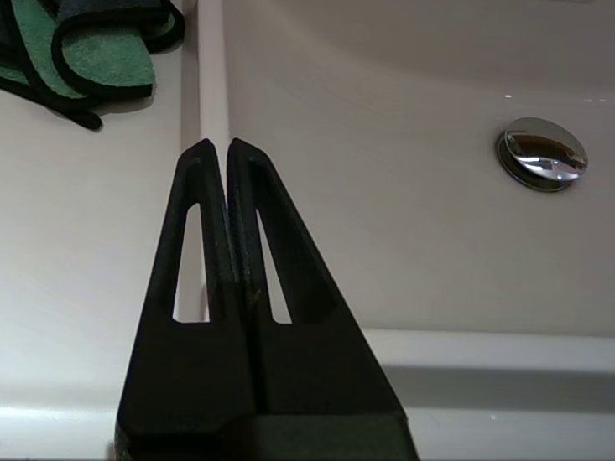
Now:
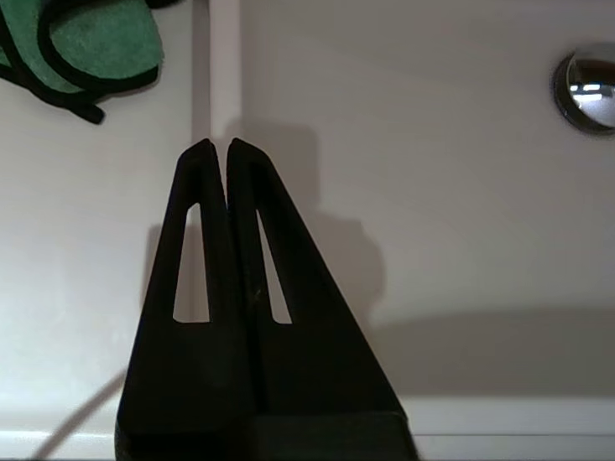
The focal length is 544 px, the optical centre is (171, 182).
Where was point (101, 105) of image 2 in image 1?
[99, 115]
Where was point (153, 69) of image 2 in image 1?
[147, 86]
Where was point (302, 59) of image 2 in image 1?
[276, 111]
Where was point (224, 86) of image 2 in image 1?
[211, 78]
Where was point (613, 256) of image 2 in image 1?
[584, 290]
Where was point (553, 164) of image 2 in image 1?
[510, 211]
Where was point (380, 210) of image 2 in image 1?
[357, 238]
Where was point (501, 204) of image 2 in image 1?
[469, 240]
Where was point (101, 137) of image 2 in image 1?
[99, 145]
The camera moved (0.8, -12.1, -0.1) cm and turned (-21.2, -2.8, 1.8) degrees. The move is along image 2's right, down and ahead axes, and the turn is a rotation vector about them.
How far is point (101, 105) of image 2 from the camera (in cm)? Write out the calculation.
Same point in image 1: (99, 115)
Lens distortion: small
Without the rotation = (99, 115) rotated by (21.2, 2.8, -1.8) degrees = (113, -107)
Parallax in y = -107 - 105 = -212 px
Pixels from centre = -107 - 182 = -289 px
Depth = (focal length · move down - pixels from centre · move ahead) / parallax = (544 · (-12.1) - (-289) · (-0.1)) / (-212) = (-6582.4 - 28.9) / (-212) = -6611.3 / (-212) = 31.2 cm
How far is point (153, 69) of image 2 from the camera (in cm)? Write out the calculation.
Same point in image 1: (147, 86)
Lens distortion: small
Without the rotation = (147, 86) rotated by (21.2, 2.8, -1.8) degrees = (165, -147)
Parallax in y = -147 - 69 = -216 px
Pixels from centre = -147 - 182 = -329 px
Depth = (focal length · move down - pixels from centre · move ahead) / parallax = (544 · (-12.1) - (-329) · (-0.1)) / (-216) = (-6582.4 - 32.9) / (-216) = -6615.3 / (-216) = 30.6 cm
